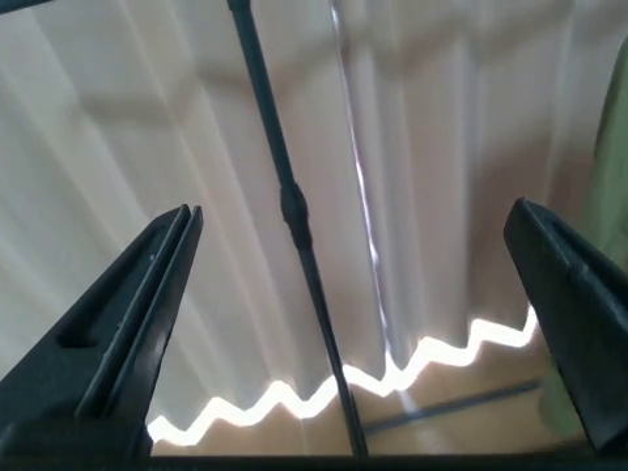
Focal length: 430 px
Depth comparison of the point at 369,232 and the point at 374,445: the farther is the point at 374,445.
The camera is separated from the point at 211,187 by 27.1 in.
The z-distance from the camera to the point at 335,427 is 42.7 in.
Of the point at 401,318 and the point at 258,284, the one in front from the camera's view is the point at 258,284.
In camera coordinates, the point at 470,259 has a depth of 36.3 in.
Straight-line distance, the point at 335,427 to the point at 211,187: 28.5 in.
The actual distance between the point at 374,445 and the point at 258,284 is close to 21.1 in.
